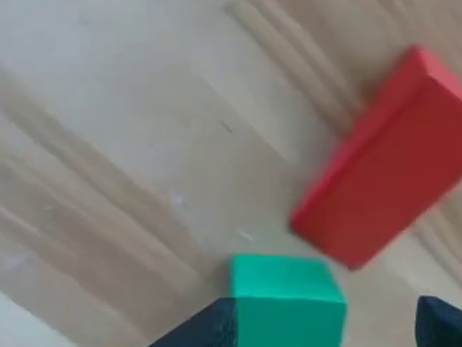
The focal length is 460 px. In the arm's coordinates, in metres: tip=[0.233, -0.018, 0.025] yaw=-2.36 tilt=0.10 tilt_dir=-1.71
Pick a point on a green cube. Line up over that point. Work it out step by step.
Green cube: at (284, 325)
Going straight down, the gripper lands at: (327, 296)
Gap right in the image ~ -0.011 m
Gap up in the image ~ -0.007 m
Image right, in the arm's axes = (cos(yaw), sin(yaw)) = (cos(-2.36), sin(-2.36)) = (-0.710, -0.704)
Image up, in the arm's axes = (-sin(yaw), cos(yaw)) = (0.704, -0.710)
Move = gap right * image right + gap up * image up = -0.011 * (-0.710, -0.704) + (-0.007) * (0.704, -0.710) = (0.003, 0.013) m
Goal = tip + move = (0.233, -0.018) + (0.003, 0.013) = (0.236, -0.005) m
Length of the move = sqrt(0.003**2 + 0.013**2) = 0.013 m
Lined up already (within 0.02 m)? 0.013 < 0.02, so yes
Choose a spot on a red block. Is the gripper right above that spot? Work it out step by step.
Red block: at (398, 156)
Going straight down, the gripper lands at: (327, 296)
Gap right in the image ~ 0.021 m
Gap up in the image ~ 0.034 m
Image right, in the arm's axes = (cos(yaw), sin(yaw)) = (cos(-2.36), sin(-2.36)) = (-0.710, -0.704)
Image up, in the arm's axes = (-sin(yaw), cos(yaw)) = (0.704, -0.710)
Move = gap right * image right + gap up * image up = 0.021 * (-0.710, -0.704) + 0.034 * (0.704, -0.710) = (0.009, -0.039) m
Goal = tip + move = (0.233, -0.018) + (0.009, -0.039) = (0.242, -0.057) m
Length of the move = sqrt(0.009**2 + (-0.039)**2) = 0.040 m
Lined up (within 0.02 m)? 0.040 >= 0.02, so no
